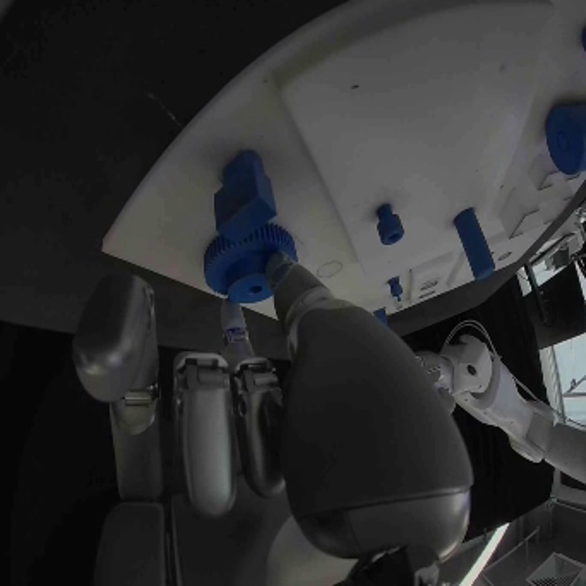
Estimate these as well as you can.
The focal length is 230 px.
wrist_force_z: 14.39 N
(1) In terms of distance to the camera, which is greater: the gear seen at (242,257) or pixel (266,191)? Reply in plain English.
Solution: From the camera's viewpoint, the farther of the gear seen at (242,257) and pixel (266,191) is the gear seen at (242,257).
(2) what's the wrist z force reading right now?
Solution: The wrist z force reads 14.39 N.
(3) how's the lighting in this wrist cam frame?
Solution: Dim and underexposed overall
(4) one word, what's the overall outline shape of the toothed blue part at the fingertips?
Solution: Round
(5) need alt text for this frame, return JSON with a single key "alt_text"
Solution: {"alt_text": "A robot hand with grey fingers touches a blue gear near a white surface holding several other blue parts."}
(6) What's the distance from my viewpoint to the small blue block seen at (245,182) in cm? No need to be exact. Reply in plain English.
Solution: The photo places the small blue block seen at (245,182) at a depth of 8cm.
